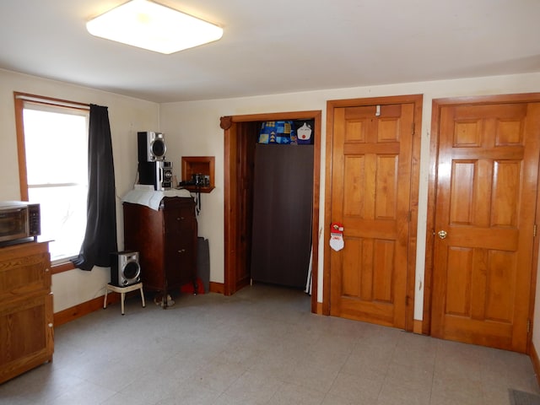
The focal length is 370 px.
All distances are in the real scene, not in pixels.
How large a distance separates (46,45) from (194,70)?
3.40 feet

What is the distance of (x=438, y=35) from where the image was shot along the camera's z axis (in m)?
2.16

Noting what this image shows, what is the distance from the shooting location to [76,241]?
12.6ft

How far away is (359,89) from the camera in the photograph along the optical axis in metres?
3.60

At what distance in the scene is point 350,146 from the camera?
368 cm

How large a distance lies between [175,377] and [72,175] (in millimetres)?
2296

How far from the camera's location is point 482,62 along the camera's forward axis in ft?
8.85

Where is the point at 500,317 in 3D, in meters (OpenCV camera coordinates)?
(2.02, 1.01, 3.22)

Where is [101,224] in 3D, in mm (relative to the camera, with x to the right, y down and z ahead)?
(-1773, 235, 3875)

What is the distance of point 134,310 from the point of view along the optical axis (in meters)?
3.99

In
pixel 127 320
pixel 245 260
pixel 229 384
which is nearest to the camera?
pixel 229 384

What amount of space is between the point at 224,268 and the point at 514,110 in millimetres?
3373

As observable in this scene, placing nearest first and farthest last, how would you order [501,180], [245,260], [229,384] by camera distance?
[229,384] → [501,180] → [245,260]

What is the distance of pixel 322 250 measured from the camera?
12.7 ft

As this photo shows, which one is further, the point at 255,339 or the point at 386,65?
the point at 255,339

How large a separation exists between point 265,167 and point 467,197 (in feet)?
7.83

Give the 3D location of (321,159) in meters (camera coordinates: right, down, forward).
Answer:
(0.53, -0.45, 3.81)

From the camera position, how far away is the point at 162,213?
3938 millimetres

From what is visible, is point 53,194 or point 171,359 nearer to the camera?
point 171,359

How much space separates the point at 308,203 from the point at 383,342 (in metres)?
1.87

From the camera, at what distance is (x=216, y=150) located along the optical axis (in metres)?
4.43

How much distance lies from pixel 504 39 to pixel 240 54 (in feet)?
5.46
